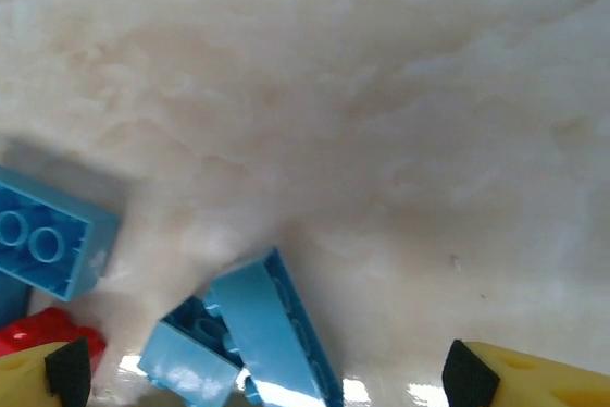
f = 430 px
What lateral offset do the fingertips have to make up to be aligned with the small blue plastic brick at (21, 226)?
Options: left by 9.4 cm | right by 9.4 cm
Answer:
left by 9.4 cm
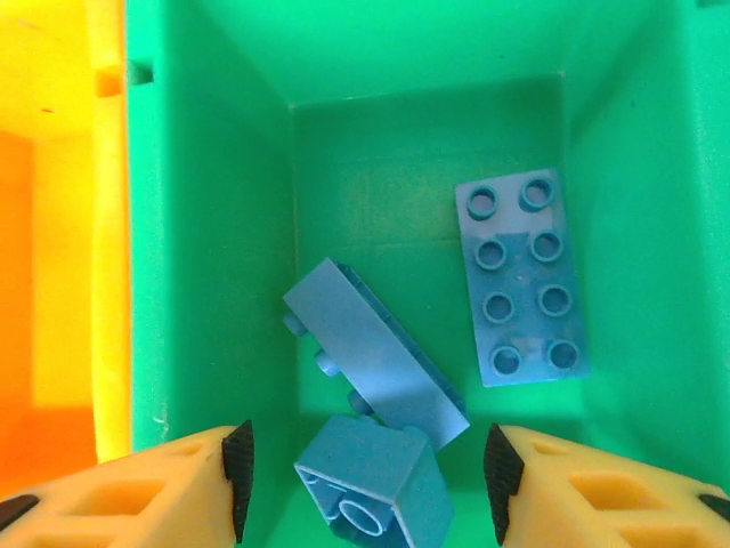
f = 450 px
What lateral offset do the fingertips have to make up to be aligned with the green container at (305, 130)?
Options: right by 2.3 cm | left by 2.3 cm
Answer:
left by 2.3 cm
